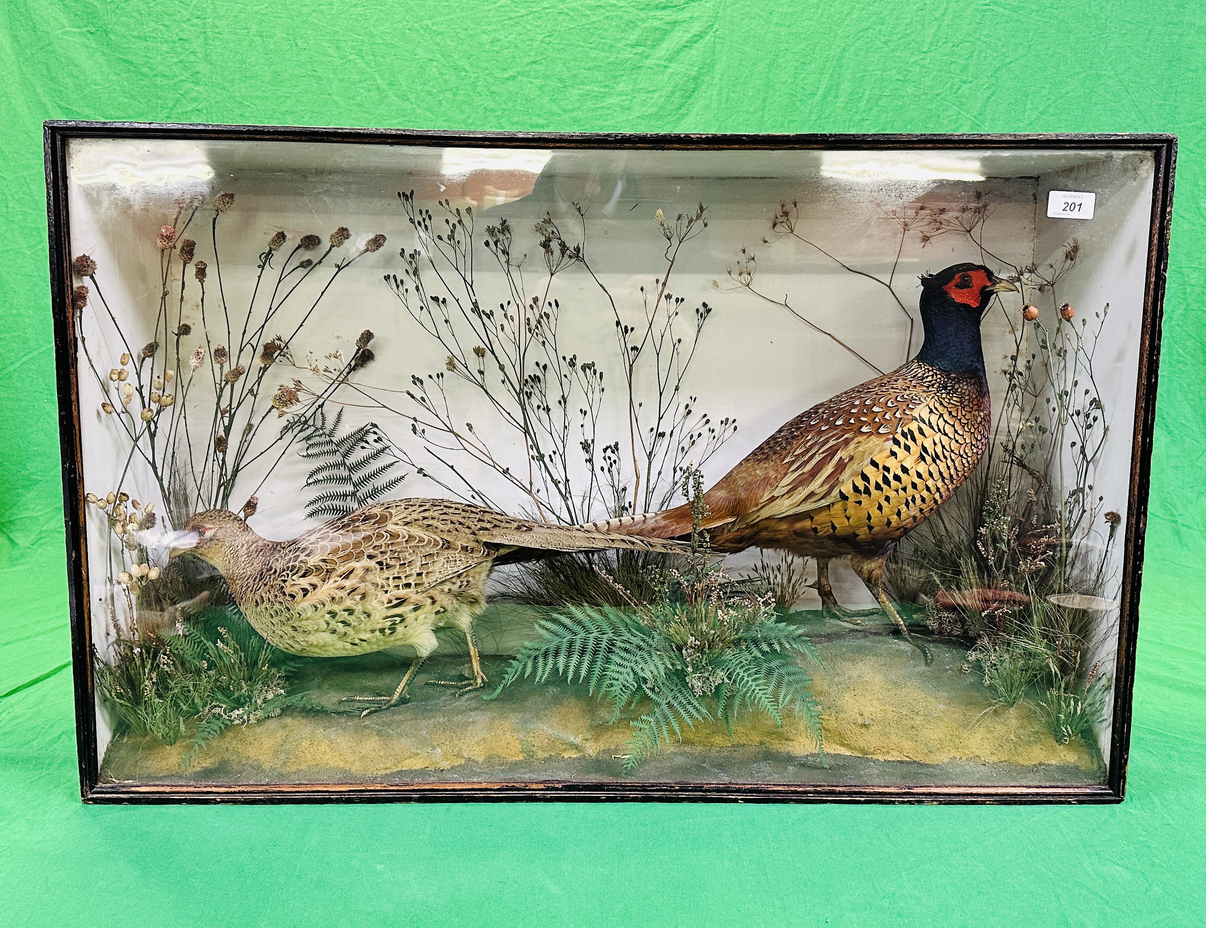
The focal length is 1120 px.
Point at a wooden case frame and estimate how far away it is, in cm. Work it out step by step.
Position in the image: (567, 138)
Endpoints: (69, 458), (1149, 450)
Apparent size = √((1149 - 69)² + (458 - 450)²) = 1080 px
True size ≈ 97.3 cm
Depth = focal length × true size / apparent size = 1120 × 97.3 / 1080 = 100.9 cm
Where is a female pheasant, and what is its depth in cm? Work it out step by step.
Position in the image: (381, 575)
Endpoints: (171, 553), (681, 550)
Apparent size = √((681 - 171)² + (553 - 550)²) = 510 px
True size ≈ 47.1 cm
Depth = focal length × true size / apparent size = 1120 × 47.1 / 510 = 103.4 cm
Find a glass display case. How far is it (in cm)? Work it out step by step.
Position in the image: (603, 460)
Endpoints: (63, 460), (1144, 460)
Apparent size = 1144 - 63 = 1081 px
True size ≈ 100.5 cm
Depth = focal length × true size / apparent size = 1120 × 100.5 / 1081 = 104.1 cm
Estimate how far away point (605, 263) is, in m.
1.045
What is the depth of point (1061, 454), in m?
1.045
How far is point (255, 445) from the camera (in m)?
1.041
